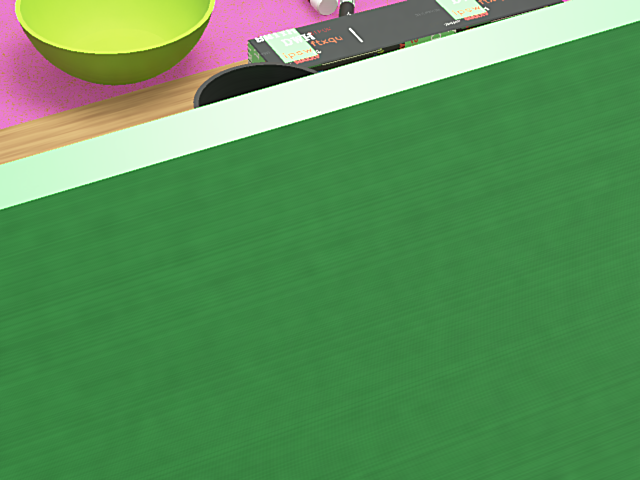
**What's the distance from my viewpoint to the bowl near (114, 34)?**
Roughly 1.6 meters from the viewpoint.

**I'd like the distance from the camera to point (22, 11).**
It's about 1.5 meters away.

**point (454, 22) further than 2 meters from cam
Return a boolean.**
false

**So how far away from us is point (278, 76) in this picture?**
Roughly 1.4 meters.

